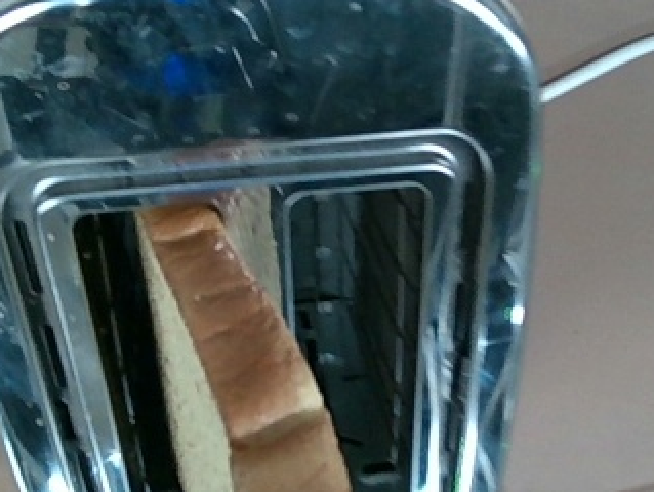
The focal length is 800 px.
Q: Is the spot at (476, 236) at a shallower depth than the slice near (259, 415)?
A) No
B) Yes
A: A
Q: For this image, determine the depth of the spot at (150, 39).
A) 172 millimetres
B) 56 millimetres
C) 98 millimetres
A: A
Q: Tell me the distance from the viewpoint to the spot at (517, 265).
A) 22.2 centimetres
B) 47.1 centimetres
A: A
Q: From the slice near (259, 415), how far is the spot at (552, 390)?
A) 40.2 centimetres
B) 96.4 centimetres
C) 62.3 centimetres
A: A
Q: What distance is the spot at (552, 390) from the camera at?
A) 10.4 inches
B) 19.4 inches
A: B
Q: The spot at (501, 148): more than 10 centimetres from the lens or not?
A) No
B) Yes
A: B
